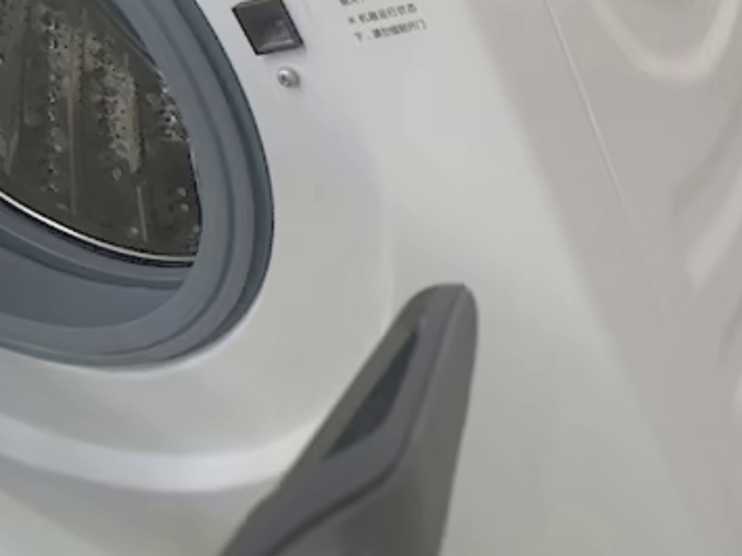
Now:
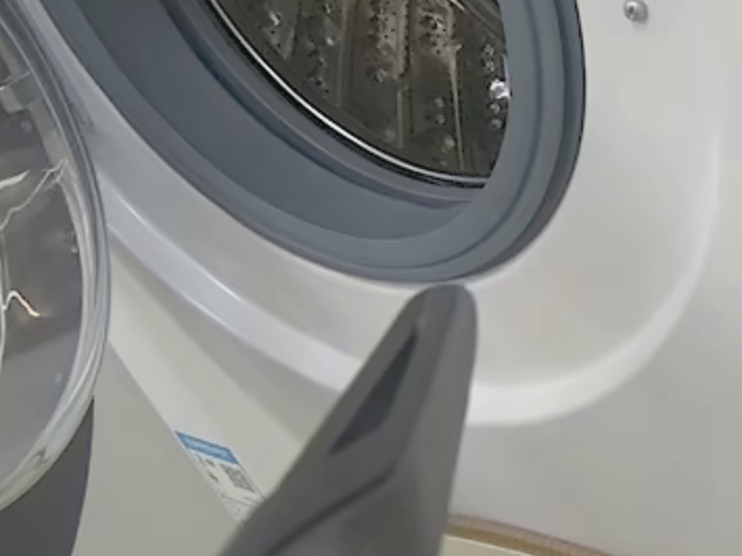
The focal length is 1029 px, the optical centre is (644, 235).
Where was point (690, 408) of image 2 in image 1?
hidden
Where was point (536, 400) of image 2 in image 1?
[289, 450]
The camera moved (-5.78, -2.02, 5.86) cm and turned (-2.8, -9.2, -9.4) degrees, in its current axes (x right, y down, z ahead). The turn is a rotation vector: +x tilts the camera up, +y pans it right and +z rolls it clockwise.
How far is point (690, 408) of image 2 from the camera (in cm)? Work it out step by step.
In image 1: hidden, so can't triangulate
Estimated depth ~ 44.8 cm
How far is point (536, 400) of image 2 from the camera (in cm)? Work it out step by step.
In image 1: (289, 450)
Lens distortion: small
With the camera's turn undone = (289, 450) rotated by (2.8, 9.2, 9.4) degrees = (443, 346)
Parallax in x = 443 - 536 = -93 px
Pixels from centre = 443 - 644 = -201 px
Depth = (focal length * move right - pixels from centre * move ahead) / parallax = (1029 * (-5.78) - (-201) * 5.86) / (-93) = (-5947.62 - (-1177.86)) / (-93) = -4769.76 / (-93) = 51.3 cm
